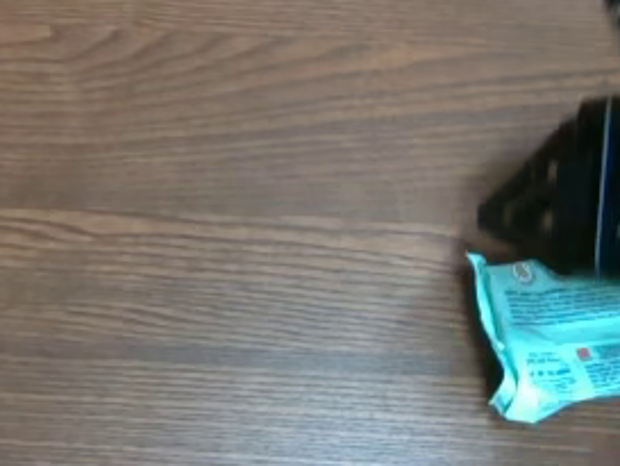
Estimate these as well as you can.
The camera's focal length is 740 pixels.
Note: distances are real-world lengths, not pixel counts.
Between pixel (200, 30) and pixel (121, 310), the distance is 0.180 m.
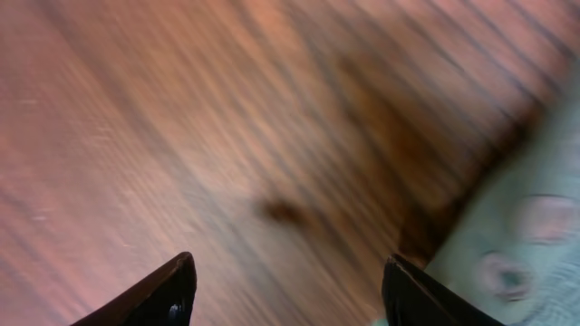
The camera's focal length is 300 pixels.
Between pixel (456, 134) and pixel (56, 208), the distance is 0.184 m.
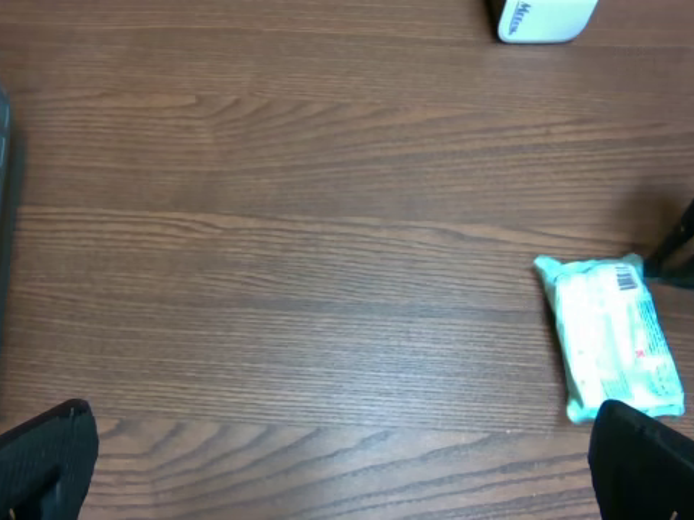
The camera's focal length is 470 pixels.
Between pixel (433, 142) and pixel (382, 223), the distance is 0.096 m.
